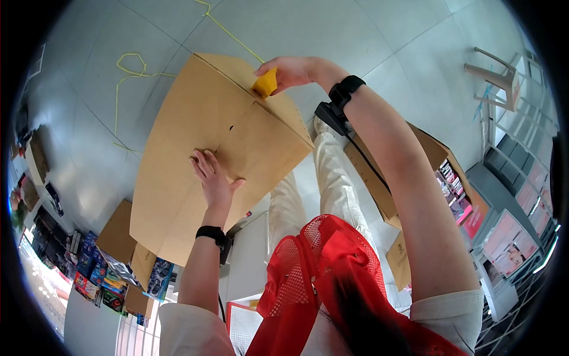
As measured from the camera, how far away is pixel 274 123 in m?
0.373

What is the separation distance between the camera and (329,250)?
345 mm

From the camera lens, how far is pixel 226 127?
37.4cm

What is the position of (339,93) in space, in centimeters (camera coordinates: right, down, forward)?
(7.9, -12.5, 24.4)

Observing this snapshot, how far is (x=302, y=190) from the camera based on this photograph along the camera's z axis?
1412 mm

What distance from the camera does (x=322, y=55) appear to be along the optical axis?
748 mm

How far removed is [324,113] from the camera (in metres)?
0.299

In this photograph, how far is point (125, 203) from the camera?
103.1cm

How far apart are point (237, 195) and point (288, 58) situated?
1.200ft

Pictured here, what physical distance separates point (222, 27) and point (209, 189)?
0.767 meters

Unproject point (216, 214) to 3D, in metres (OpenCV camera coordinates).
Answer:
(-0.148, 0.078, 0.359)

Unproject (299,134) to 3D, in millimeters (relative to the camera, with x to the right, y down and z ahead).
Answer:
(28, -95, 396)

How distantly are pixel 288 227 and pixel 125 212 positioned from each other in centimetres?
146.4

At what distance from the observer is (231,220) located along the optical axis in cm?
52.4

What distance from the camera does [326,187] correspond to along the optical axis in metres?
0.672
